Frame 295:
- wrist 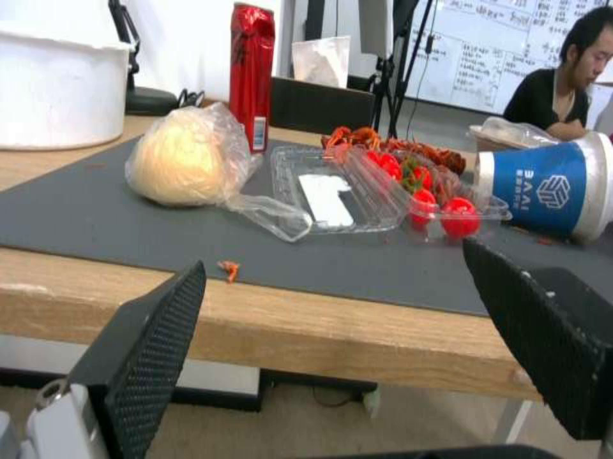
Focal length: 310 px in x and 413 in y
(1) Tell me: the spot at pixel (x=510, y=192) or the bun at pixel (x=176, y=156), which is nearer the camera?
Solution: Of the spot at pixel (x=510, y=192) and the bun at pixel (x=176, y=156), the one in front from the camera's view is the bun at pixel (x=176, y=156).
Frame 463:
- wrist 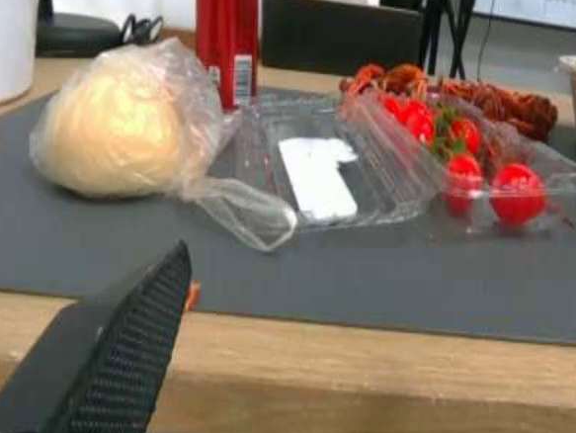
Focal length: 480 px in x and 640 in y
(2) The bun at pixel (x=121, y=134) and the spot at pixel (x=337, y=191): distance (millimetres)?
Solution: Taking depth into account, the bun at pixel (x=121, y=134) and the spot at pixel (x=337, y=191) are 126 millimetres apart.
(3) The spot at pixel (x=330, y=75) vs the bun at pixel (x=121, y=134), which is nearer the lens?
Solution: The spot at pixel (x=330, y=75) and the bun at pixel (x=121, y=134) differ in depth, and the closer of them is the bun at pixel (x=121, y=134).
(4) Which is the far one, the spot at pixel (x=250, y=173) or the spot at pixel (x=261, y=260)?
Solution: Of the spot at pixel (x=250, y=173) and the spot at pixel (x=261, y=260), the one with the larger depth is the spot at pixel (x=250, y=173).
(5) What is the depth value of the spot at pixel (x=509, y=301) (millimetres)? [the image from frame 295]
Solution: The spot at pixel (x=509, y=301) has a depth from the camera of 92 millimetres.
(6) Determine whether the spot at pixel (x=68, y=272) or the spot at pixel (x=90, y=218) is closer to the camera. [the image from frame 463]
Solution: Between the spot at pixel (x=90, y=218) and the spot at pixel (x=68, y=272), the nearer to the camera turns out to be the spot at pixel (x=68, y=272).
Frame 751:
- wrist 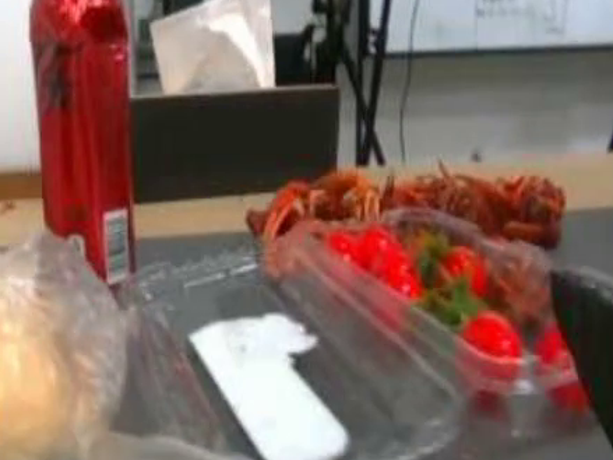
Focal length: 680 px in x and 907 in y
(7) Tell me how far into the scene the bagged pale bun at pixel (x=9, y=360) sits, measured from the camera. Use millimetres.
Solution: The distance from the camera to the bagged pale bun at pixel (x=9, y=360) is 226 millimetres.
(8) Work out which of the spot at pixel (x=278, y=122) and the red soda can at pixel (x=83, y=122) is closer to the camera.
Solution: From the camera's viewpoint, the closer of the spot at pixel (x=278, y=122) and the red soda can at pixel (x=83, y=122) is the red soda can at pixel (x=83, y=122).
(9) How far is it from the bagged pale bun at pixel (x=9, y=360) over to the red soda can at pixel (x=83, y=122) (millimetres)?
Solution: The distance from the bagged pale bun at pixel (x=9, y=360) to the red soda can at pixel (x=83, y=122) is 177 millimetres.
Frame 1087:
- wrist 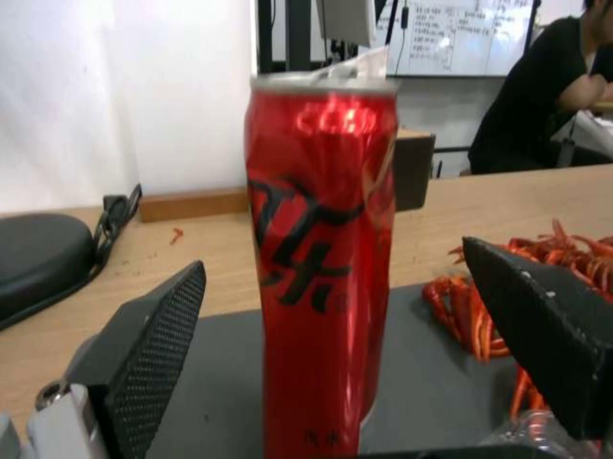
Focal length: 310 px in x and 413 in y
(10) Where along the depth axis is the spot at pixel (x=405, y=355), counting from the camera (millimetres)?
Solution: Judging by eye, the spot at pixel (x=405, y=355) is 227 millimetres from the camera.
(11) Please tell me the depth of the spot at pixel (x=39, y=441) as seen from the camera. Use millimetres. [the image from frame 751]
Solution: The photo places the spot at pixel (x=39, y=441) at a depth of 229 millimetres.
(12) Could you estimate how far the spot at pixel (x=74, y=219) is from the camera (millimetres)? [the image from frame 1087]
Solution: Seen from the camera, the spot at pixel (x=74, y=219) lies at a depth of 337 millimetres.
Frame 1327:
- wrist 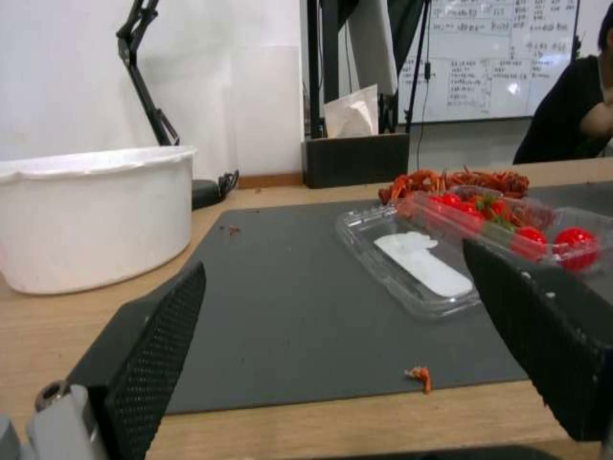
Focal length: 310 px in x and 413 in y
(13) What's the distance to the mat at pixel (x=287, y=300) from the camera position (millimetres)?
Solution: From the lens, the mat at pixel (x=287, y=300) is about 265 millimetres away.
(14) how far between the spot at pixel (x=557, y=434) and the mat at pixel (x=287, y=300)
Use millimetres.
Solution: Going straight from the spot at pixel (x=557, y=434) to the mat at pixel (x=287, y=300) covers 182 millimetres.
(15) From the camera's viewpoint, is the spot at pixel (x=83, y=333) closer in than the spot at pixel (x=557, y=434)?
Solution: no
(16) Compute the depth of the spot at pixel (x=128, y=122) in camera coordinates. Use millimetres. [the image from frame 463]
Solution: The camera's distance to the spot at pixel (x=128, y=122) comes out to 268 millimetres.
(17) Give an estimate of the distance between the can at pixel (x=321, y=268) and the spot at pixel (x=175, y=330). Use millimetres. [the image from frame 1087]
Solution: Between the can at pixel (x=321, y=268) and the spot at pixel (x=175, y=330), the distance is 47 millimetres.
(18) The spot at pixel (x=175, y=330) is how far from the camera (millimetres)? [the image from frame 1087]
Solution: From the lens, the spot at pixel (x=175, y=330) is about 94 millimetres away.
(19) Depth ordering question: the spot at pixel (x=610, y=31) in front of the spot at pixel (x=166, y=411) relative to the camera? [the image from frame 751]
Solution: no
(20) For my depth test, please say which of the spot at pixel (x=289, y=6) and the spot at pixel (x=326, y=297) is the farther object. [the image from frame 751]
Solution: Between the spot at pixel (x=289, y=6) and the spot at pixel (x=326, y=297), the more distant from the lens is the spot at pixel (x=289, y=6).
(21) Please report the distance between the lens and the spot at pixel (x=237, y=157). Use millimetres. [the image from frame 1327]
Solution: From where the picture was taken, the spot at pixel (x=237, y=157) is about 727 millimetres away.
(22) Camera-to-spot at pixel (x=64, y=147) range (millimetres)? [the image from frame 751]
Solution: Seen from the camera, the spot at pixel (x=64, y=147) lies at a depth of 383 millimetres.
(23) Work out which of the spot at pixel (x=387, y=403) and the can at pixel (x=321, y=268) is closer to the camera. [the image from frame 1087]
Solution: When the spot at pixel (x=387, y=403) and the can at pixel (x=321, y=268) are compared by distance to the camera, the closer is the can at pixel (x=321, y=268).
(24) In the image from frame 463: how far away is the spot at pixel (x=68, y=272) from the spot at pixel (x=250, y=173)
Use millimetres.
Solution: The straight-line distance between the spot at pixel (x=250, y=173) and the spot at pixel (x=68, y=272) is 128 millimetres.
